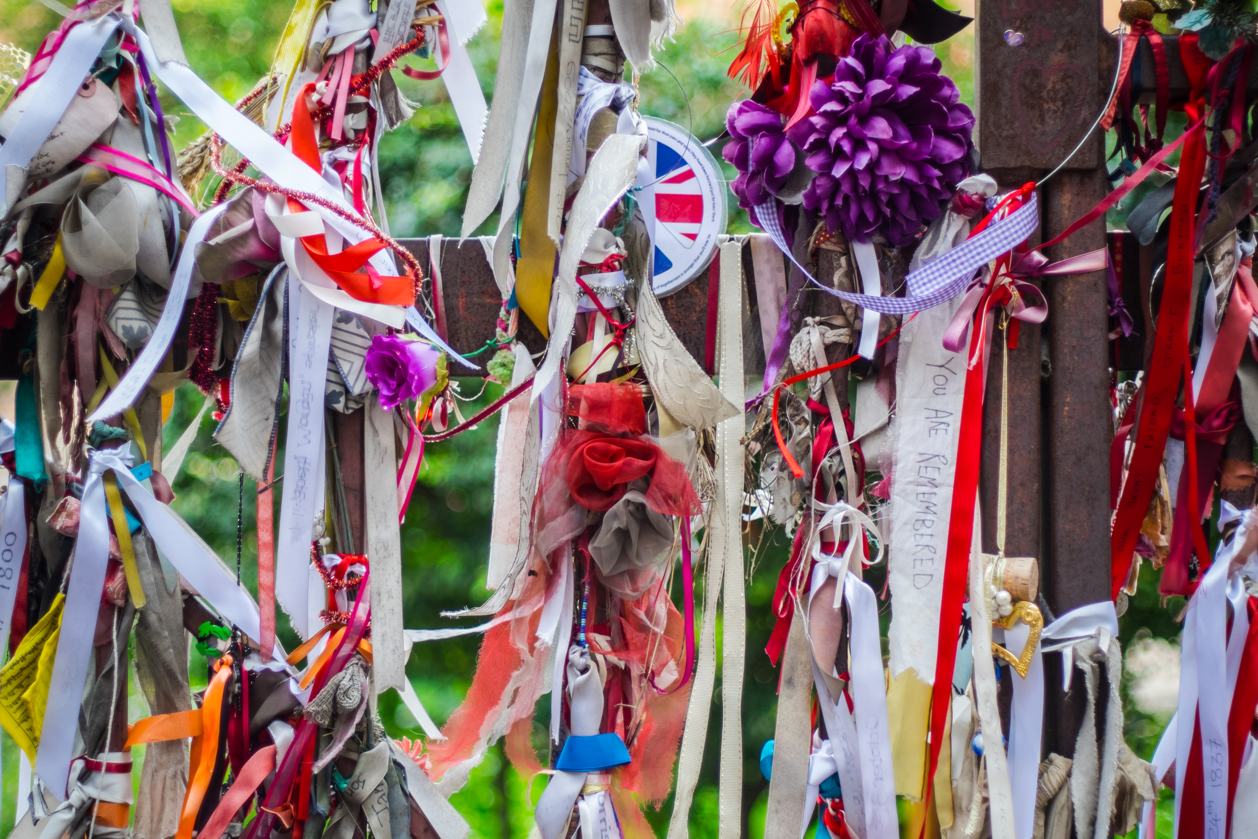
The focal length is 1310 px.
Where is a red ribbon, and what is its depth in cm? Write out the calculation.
Pixel: (964, 504)
Edge pixels: (928, 801), (1014, 193)
Span in pixels = sqrt((1014 - 928)^2 + (801 - 193)^2) = 614 px
Real span: about 38.1 cm
Distance = focal length * real span / span in pixels = 1310 * 38.1 / 614 = 81.3 cm
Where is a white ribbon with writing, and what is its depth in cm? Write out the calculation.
Pixel: (921, 484)
Edge pixels: (913, 669), (936, 307)
Span in pixels = sqrt((936 - 913)^2 + (669 - 307)^2) = 363 px
Real span: about 22.9 cm
Distance = focal length * real span / span in pixels = 1310 * 22.9 / 363 = 82.6 cm
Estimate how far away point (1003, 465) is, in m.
0.836
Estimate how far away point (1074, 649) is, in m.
0.831
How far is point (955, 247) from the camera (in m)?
0.815
